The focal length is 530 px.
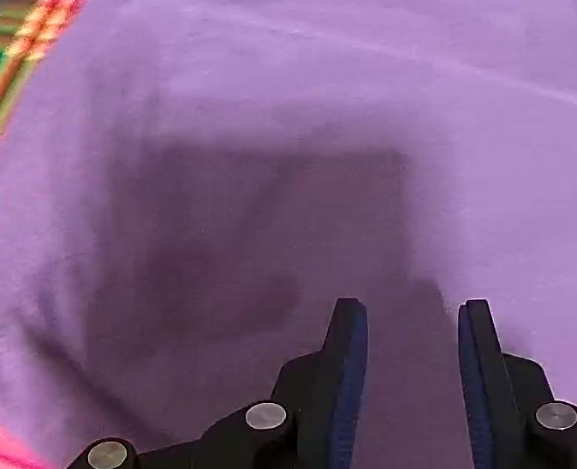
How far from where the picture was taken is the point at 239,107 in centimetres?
16.6

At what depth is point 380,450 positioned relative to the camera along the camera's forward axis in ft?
0.440

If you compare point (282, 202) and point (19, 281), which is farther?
point (282, 202)

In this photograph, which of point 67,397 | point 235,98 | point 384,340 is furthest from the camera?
point 235,98

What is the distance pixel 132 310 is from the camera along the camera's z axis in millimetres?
138

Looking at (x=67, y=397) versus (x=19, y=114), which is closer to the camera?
(x=67, y=397)

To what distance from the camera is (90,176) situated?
0.150 metres

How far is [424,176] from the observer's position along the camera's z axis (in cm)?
16.7

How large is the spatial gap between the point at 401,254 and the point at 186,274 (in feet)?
0.207

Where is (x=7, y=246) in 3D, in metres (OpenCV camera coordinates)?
(-0.081, 0.005, 0.137)

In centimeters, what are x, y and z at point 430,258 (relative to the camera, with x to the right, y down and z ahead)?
(4.3, 0.8, 15.7)

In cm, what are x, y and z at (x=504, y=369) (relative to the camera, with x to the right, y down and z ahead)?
(3.8, 2.5, 8.7)

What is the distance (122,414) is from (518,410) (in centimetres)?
9.6

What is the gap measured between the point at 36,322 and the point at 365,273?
9.5 centimetres

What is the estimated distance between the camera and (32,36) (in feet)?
0.588

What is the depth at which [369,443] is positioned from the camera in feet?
0.442

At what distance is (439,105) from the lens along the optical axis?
0.178m

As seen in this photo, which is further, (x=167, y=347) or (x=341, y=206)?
(x=341, y=206)

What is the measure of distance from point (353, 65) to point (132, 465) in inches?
5.85

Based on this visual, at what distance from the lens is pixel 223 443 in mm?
77

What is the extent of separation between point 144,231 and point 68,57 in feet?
0.230

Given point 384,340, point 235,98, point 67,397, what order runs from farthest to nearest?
1. point 235,98
2. point 384,340
3. point 67,397

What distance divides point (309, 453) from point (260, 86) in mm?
125
